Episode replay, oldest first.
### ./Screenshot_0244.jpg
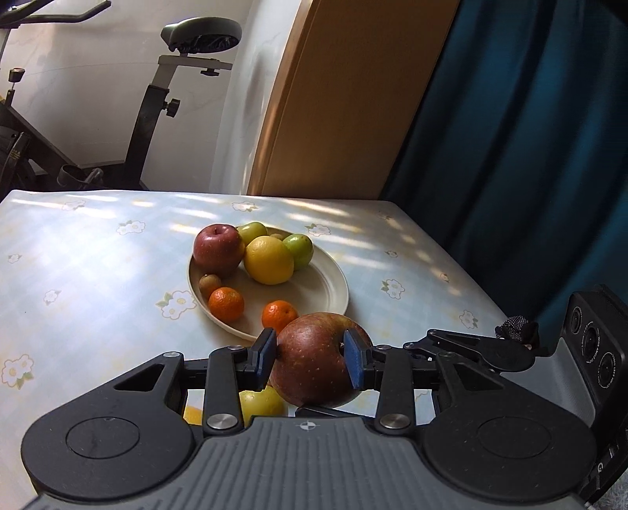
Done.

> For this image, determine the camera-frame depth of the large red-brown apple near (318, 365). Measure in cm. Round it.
14 cm
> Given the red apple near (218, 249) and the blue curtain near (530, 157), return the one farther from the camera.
the blue curtain
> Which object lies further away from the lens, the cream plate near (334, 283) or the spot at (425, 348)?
the cream plate near (334, 283)
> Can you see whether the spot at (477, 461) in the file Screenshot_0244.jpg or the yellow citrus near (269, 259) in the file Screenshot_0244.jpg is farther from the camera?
the yellow citrus near (269, 259) in the file Screenshot_0244.jpg
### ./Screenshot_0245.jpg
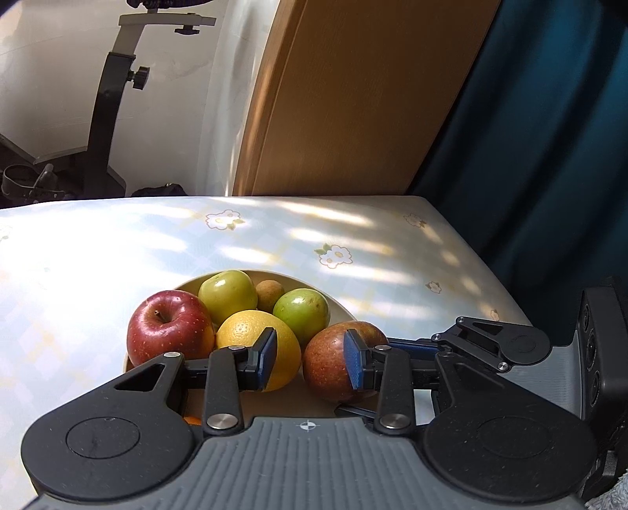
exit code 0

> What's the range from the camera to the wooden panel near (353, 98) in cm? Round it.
35 cm
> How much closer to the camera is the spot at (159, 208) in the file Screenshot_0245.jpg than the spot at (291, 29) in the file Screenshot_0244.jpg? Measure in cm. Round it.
12 cm
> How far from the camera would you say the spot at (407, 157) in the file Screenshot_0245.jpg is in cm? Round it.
47 cm
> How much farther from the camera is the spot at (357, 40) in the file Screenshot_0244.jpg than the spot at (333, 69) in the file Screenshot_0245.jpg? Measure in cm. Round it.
11 cm
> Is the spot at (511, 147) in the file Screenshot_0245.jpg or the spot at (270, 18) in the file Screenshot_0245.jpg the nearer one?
the spot at (270, 18) in the file Screenshot_0245.jpg
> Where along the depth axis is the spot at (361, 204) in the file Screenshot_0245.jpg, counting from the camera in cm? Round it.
45 cm
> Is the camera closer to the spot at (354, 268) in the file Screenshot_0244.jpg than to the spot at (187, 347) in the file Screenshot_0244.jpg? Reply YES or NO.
NO
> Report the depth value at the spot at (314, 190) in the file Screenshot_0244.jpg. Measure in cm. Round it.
63 cm
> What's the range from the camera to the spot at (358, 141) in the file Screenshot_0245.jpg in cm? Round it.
41 cm
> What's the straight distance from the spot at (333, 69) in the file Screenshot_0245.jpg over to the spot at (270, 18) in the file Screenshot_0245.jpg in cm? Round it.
15 cm
